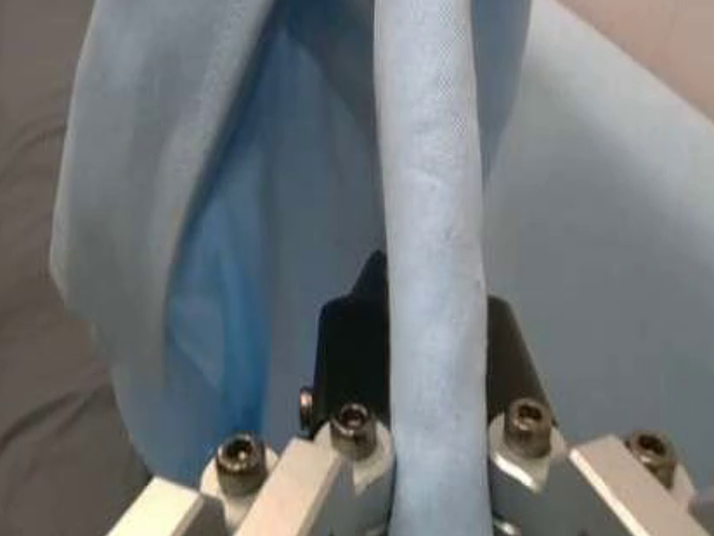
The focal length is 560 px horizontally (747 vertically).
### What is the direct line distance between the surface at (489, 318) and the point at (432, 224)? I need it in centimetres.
It's about 2.8 centimetres.

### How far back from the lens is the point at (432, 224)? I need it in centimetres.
Roughly 10.0 centimetres.

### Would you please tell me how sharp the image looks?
The image is somewhat soft and grainy, with little fine detail.

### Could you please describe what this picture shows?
A close-up from a gripper's camera shows light blue fabric hanging in folds in front of and around the gripper's metal and black parts, with a dark grey-brown surface on the left.

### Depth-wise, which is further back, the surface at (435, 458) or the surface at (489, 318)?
The surface at (489, 318) is the more distant one.

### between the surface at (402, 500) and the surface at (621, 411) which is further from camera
It would be the surface at (621, 411).

